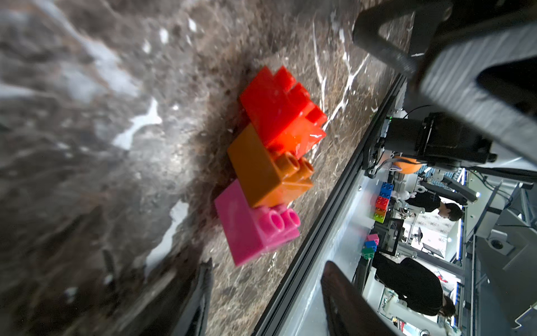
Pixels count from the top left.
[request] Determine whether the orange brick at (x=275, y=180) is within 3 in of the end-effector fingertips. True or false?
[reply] True
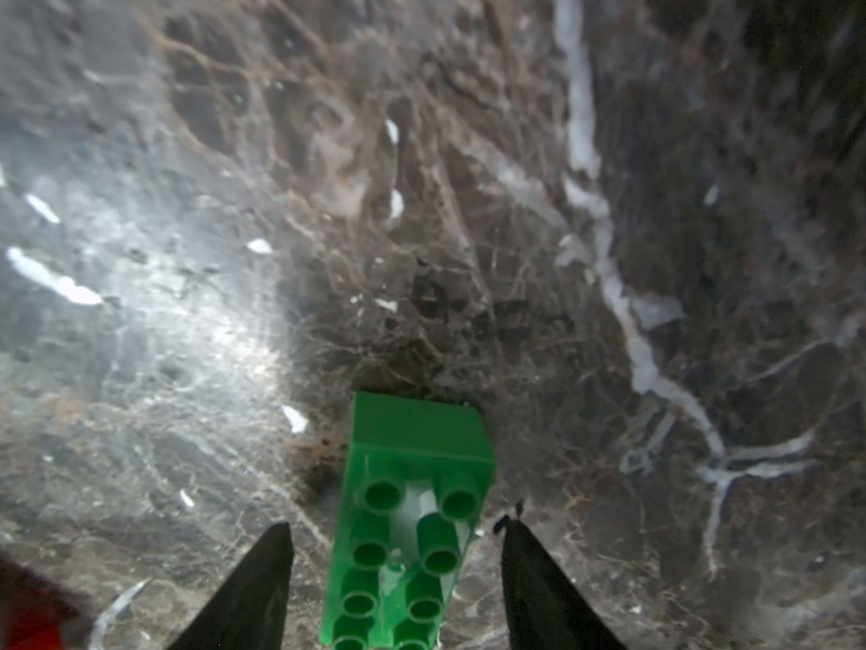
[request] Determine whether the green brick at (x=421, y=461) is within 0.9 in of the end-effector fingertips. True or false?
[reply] False
